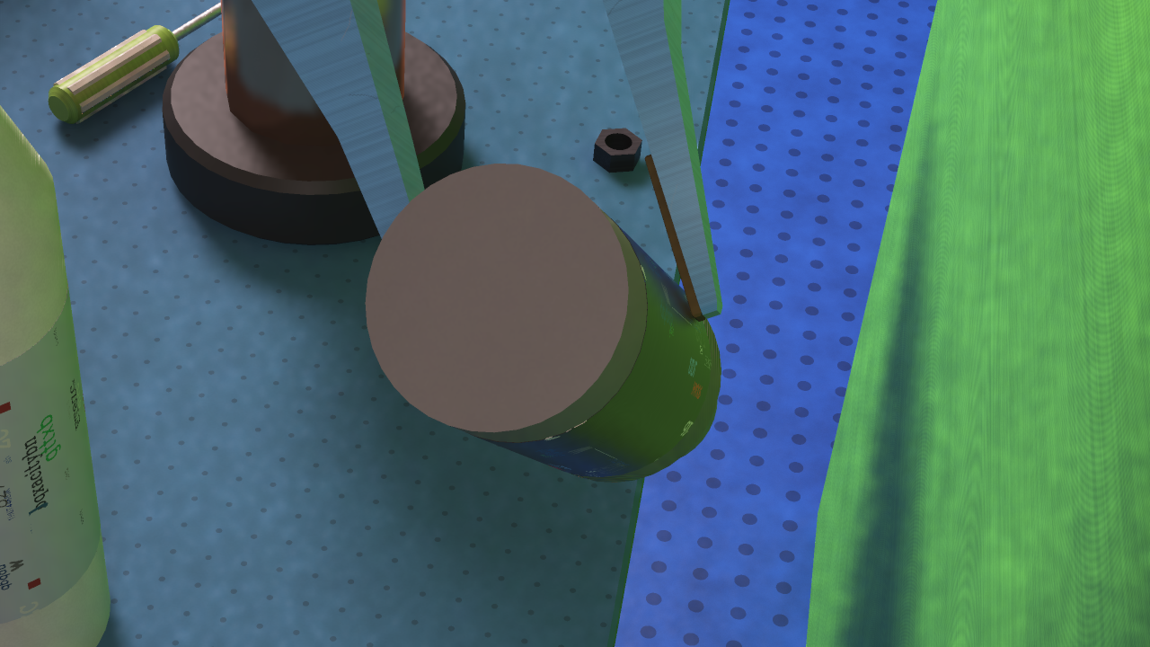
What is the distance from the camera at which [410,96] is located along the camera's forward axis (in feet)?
2.858

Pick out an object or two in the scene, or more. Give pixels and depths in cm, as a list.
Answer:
- nut [617, 150]: 89.4 cm

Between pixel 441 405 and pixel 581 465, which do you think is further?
pixel 581 465

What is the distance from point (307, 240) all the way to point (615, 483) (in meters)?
0.181

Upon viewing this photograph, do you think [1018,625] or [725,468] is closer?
[1018,625]

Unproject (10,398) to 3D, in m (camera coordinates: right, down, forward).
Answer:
(-0.165, 0.022, 0.580)

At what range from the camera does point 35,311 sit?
57.1 cm

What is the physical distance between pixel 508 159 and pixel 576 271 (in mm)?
580

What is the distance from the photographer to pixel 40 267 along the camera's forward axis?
0.566 metres

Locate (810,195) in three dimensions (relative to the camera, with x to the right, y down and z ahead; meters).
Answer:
(0.233, -0.126, 1.954)

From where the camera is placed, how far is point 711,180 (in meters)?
1.961

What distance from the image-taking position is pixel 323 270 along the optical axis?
2.740 ft

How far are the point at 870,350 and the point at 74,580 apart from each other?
0.828m

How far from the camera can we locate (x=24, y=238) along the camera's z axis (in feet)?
1.818

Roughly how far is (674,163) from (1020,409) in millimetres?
363

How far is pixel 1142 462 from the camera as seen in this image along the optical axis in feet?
1.675

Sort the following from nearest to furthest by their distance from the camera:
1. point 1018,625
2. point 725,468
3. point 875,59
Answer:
point 1018,625 < point 725,468 < point 875,59

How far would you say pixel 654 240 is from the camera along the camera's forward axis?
86.6 cm
